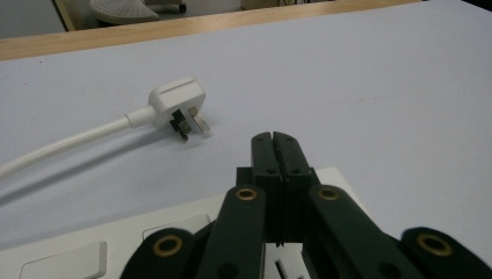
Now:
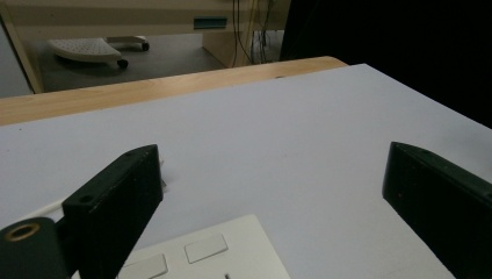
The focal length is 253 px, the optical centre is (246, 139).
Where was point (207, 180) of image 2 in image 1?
[257, 124]
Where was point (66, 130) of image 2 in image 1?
[91, 65]
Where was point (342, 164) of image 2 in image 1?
[436, 111]
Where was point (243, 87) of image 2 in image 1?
[296, 22]
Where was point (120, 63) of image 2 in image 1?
hidden
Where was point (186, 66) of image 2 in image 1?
hidden
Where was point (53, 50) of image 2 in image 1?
[95, 14]
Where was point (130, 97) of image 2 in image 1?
[164, 35]
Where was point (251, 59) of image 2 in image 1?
hidden
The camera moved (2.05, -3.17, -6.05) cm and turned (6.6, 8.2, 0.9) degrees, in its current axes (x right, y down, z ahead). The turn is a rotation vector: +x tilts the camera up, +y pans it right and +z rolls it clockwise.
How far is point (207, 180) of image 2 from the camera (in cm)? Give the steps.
Match in image 1: (257, 124)
Lens distortion: small
With the camera's turn undone = (257, 124) rotated by (-6.6, -8.2, -0.9) degrees = (221, 153)
Parallax in y = 153 - 180 = -27 px
Pixels from centre = 153 - 139 = 14 px
Depth = (focal length × move down - pixels from centre × move ahead) / parallax = (253 × (-3.17) - 14 × (-6.05)) / (-27) = (-802.01 - (-84.7)) / (-27) = -717.31 / (-27) = 26.6 cm
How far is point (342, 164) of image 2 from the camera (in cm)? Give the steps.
Match in image 1: (436, 111)
Lens distortion: small
With the camera's turn undone = (436, 111) rotated by (-6.6, -8.2, -0.9) degrees = (383, 139)
Parallax in x = 383 - 342 = 41 px
Pixels from centre = 383 - 246 = 137 px
Depth = (focal length × move right - pixels from centre × move ahead) / parallax = (253 × 2.05 - 137 × (-6.05)) / 41 = (518.65 - (-828.85)) / 41 = 1347.5 / 41 = 32.9 cm
